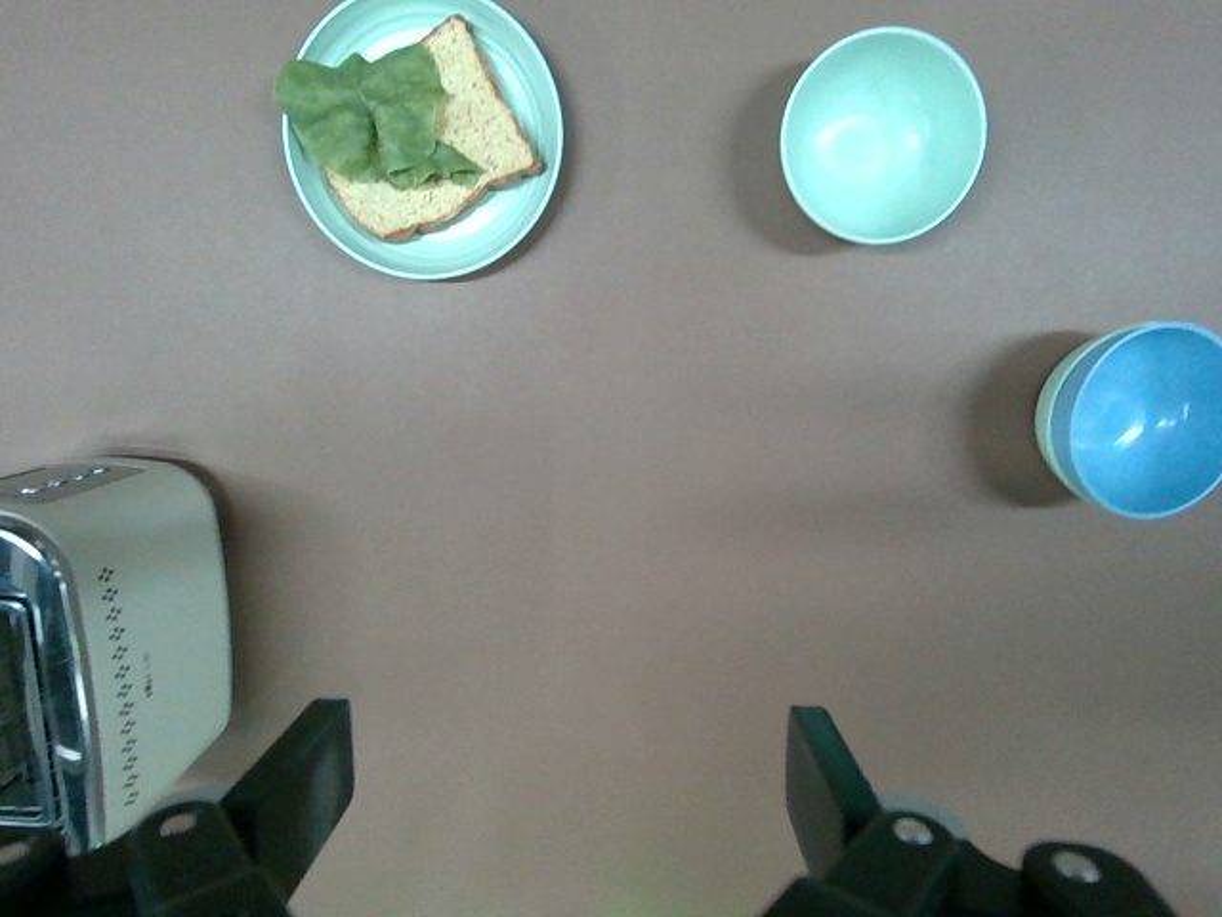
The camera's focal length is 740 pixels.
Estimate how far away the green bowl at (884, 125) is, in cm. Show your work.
True span ~ 13.3 cm
Edges: (781, 135), (986, 135)
Span in pixels = 986 - 781 = 205 px
Depth = focal length * true span / span in pixels = 740 * 13.3 / 205 = 48.0 cm
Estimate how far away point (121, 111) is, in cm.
54.3
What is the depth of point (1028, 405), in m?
0.57
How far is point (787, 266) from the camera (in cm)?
55.4
